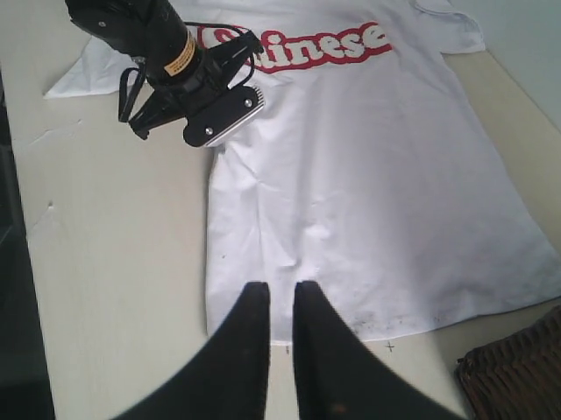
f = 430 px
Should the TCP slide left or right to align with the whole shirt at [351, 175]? right
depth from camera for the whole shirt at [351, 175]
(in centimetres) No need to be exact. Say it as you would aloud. fifty-two centimetres
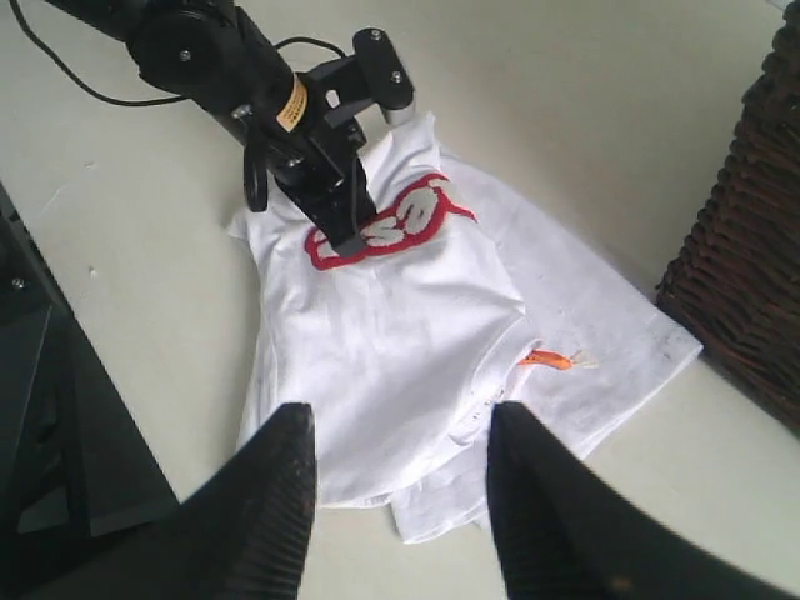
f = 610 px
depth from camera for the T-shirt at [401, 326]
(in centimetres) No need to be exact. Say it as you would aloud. forty-seven centimetres
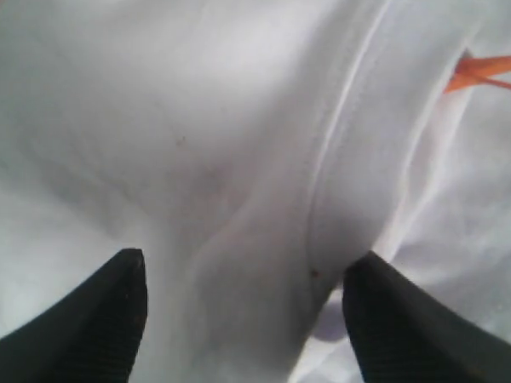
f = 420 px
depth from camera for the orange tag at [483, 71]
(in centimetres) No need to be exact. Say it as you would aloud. twelve centimetres
